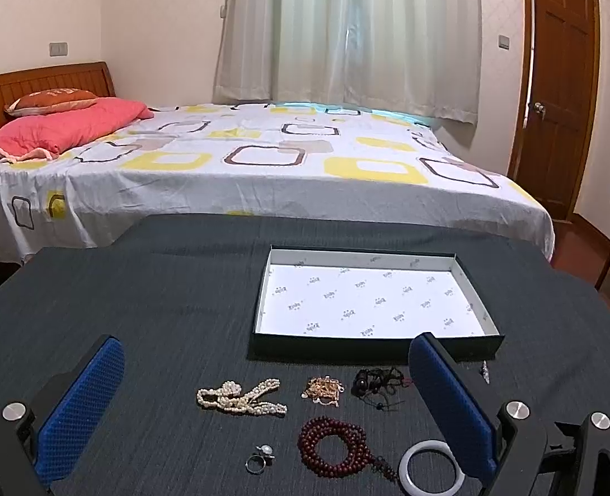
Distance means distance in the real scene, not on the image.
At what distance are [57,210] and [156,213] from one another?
0.341 metres

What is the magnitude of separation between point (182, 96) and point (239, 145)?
1.334 m

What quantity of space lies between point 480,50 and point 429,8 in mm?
429

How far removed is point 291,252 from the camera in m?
0.574

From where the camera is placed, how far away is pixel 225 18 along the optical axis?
5.802 ft

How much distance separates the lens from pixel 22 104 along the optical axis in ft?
3.509

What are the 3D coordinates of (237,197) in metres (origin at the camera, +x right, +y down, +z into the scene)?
(-0.160, -0.119, 0.799)

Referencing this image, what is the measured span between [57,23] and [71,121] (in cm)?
97.5

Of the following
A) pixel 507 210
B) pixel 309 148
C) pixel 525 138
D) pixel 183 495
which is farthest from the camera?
pixel 525 138

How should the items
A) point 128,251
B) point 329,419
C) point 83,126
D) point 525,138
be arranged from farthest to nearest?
point 525,138 → point 83,126 → point 128,251 → point 329,419

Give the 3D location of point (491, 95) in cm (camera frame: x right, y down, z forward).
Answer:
(129.2, -101.1, 193.5)

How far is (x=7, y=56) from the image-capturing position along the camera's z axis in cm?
104.7

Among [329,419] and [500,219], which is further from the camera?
[500,219]

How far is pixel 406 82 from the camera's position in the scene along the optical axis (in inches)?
73.78

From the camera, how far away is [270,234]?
698 mm

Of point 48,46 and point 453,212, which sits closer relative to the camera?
point 453,212

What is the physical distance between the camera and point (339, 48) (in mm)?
1798

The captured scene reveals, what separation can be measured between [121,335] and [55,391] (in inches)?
15.16

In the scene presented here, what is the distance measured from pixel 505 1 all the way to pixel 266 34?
1.685 metres

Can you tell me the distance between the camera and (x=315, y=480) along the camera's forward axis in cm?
26.7

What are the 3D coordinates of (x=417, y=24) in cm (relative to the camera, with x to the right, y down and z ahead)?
(72.2, -133.2, 169.6)

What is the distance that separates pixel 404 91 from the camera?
1.901 meters

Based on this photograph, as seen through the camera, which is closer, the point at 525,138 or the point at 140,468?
the point at 140,468
